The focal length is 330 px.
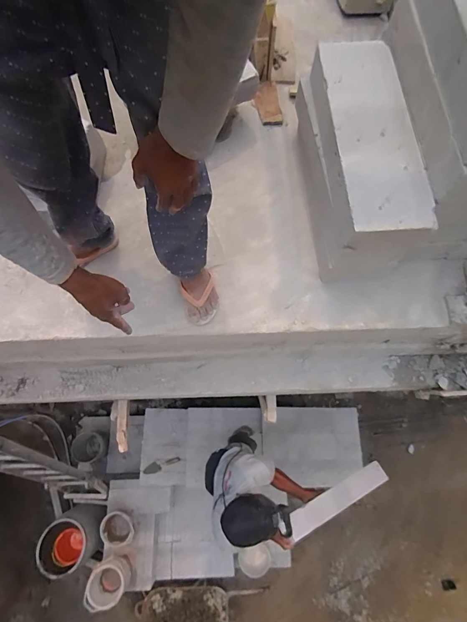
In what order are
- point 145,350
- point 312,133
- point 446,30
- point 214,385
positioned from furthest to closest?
point 214,385 > point 145,350 > point 312,133 > point 446,30

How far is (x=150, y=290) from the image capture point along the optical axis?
3.461 feet

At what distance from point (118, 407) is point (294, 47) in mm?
1691

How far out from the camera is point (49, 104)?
0.563m

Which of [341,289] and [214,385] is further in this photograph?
[214,385]

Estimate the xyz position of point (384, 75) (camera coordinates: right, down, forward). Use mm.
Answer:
(426, -667, 942)

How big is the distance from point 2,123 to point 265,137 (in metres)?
0.949

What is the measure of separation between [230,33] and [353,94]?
780 mm

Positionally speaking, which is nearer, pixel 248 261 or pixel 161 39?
pixel 161 39

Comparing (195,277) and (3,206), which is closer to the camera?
(3,206)

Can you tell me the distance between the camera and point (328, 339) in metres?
1.175

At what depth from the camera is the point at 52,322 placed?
3.284 ft

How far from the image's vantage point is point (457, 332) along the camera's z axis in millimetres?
1086

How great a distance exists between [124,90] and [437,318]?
1.025 metres

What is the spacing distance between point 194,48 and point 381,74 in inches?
34.07

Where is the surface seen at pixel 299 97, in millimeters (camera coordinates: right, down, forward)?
(214, -698, 1086)

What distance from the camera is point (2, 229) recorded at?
397 mm

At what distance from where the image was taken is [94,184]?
794 mm

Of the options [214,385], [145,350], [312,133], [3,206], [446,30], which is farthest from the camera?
[214,385]

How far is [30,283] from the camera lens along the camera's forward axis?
103.7 centimetres

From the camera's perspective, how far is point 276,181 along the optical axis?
1.186 m

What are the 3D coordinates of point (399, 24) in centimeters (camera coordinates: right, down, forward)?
(45.5, -78.8, 91.4)

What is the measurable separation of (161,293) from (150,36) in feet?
2.263
